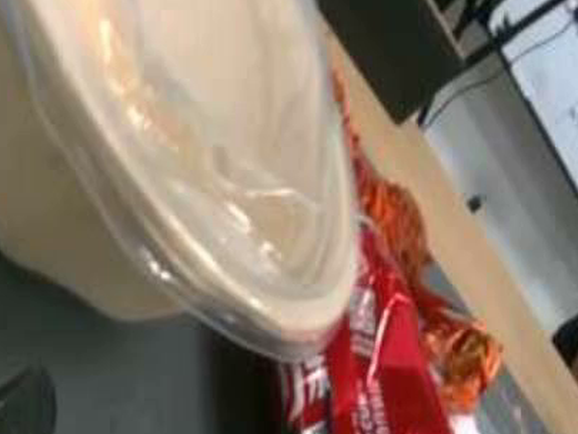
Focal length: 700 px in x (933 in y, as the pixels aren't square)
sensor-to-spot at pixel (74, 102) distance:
5 inches
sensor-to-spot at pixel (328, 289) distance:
7 inches
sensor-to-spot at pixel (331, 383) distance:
9 inches
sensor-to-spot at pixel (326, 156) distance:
8 inches
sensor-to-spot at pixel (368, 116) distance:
24 inches
